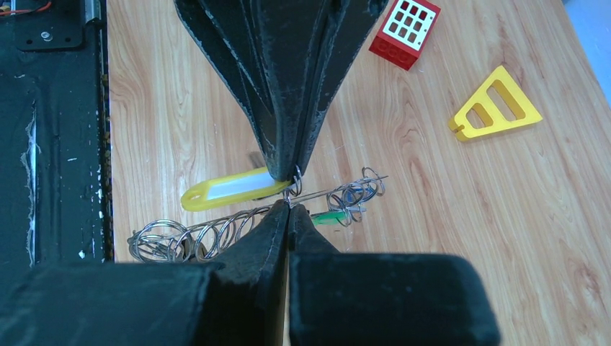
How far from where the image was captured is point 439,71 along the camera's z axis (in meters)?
0.444

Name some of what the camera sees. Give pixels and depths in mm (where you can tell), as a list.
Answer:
- green tag [333,217]
- black base rail [50,144]: 340 mm
- red toy brick [406,29]: 412 mm

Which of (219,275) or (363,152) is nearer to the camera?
(219,275)

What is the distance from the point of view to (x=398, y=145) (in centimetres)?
40.2

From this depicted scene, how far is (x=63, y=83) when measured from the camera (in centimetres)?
35.9

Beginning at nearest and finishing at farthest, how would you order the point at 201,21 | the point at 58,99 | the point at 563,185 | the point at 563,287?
the point at 201,21, the point at 58,99, the point at 563,287, the point at 563,185

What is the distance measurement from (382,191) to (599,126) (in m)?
0.368

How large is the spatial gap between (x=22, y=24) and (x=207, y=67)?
217mm

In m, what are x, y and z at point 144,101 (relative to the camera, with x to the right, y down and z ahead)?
(-0.189, -0.083, 0.369)

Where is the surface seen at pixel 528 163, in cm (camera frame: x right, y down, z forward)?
(31.3, -1.1, 42.4)

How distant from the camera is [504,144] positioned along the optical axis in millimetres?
426

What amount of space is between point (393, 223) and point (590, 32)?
0.478 m

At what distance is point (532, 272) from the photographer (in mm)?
382

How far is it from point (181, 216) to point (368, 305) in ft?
1.118

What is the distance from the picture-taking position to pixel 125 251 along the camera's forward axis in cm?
32.3

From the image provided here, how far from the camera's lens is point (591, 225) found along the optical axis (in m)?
0.412

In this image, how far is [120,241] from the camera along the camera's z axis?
1.066 feet

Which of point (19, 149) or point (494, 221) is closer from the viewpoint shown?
point (19, 149)
